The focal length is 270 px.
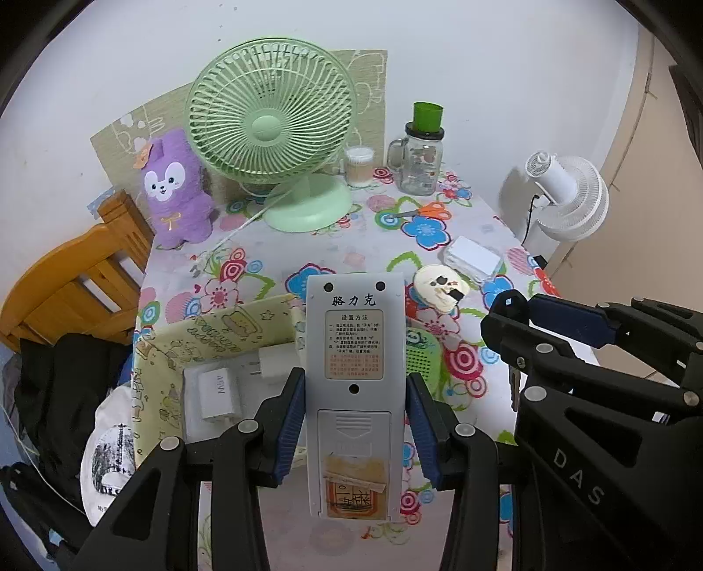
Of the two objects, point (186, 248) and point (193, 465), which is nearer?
point (193, 465)

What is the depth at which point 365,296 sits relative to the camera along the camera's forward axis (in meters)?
0.114

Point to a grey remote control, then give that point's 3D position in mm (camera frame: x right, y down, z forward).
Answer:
[354, 351], at (0, 18, 111)

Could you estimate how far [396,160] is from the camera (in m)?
0.467

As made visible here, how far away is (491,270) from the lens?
1.163 ft

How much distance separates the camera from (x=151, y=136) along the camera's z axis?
1.047 feet

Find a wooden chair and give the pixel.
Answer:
(75,281)

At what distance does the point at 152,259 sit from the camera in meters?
0.433

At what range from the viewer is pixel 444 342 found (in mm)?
331

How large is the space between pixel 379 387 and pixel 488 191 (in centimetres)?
85.7

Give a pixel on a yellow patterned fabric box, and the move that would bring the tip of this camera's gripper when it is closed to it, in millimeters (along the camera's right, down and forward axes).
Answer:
(176,347), offset (-205, 12, 131)

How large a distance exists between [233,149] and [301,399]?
30.2 centimetres

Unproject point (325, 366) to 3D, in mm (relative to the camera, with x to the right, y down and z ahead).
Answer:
(-12, 25, 112)

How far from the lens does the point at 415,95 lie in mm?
434

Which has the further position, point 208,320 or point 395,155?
point 395,155

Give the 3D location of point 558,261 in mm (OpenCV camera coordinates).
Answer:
(1098, -246, 1134)

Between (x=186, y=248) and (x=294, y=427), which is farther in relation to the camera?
(x=186, y=248)

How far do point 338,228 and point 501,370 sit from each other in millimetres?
337

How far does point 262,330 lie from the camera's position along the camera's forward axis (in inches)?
11.00

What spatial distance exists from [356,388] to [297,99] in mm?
288
